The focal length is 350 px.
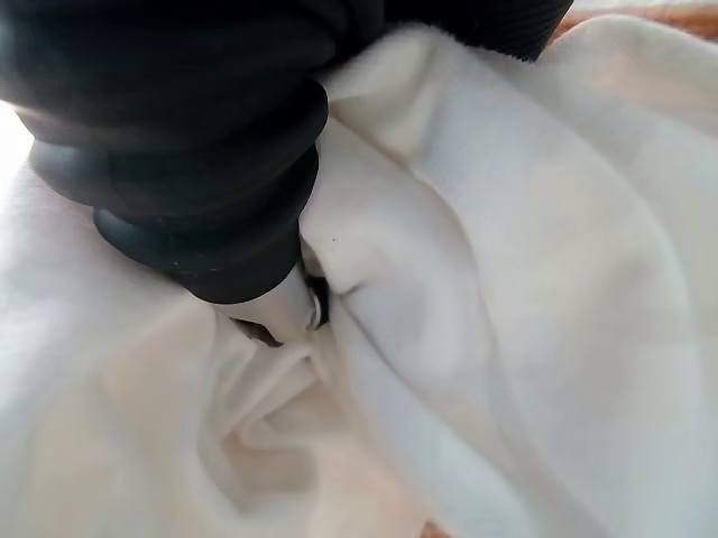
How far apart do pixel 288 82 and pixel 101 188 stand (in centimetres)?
4.3

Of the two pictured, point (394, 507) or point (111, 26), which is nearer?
point (111, 26)

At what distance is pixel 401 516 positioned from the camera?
4.71 inches

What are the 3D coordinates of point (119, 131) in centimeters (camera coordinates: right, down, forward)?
(-3.9, -2.7, 6.1)

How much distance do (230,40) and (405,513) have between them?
138 mm

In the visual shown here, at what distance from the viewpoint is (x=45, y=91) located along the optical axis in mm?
55

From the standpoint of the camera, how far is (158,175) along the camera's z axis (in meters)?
0.07

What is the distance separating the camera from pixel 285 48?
6.1 cm

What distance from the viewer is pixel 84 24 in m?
0.05

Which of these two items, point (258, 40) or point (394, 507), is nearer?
point (258, 40)

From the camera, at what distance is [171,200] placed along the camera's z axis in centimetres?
7.0

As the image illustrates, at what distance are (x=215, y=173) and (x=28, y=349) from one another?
0.06m

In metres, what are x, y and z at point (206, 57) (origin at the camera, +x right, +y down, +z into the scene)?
(-0.021, -0.036, 0.055)

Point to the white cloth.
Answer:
[505,258]

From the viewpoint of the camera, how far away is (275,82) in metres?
0.07

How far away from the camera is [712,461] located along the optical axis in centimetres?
8.5
